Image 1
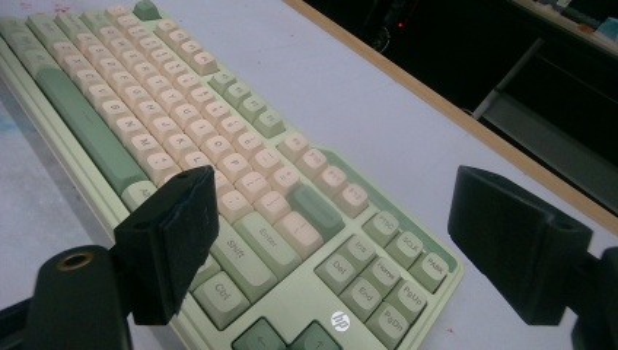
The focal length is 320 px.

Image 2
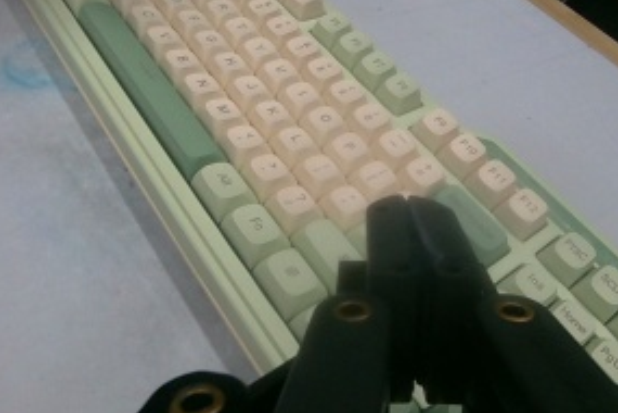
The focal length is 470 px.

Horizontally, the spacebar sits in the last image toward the left.
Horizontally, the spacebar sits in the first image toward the left.
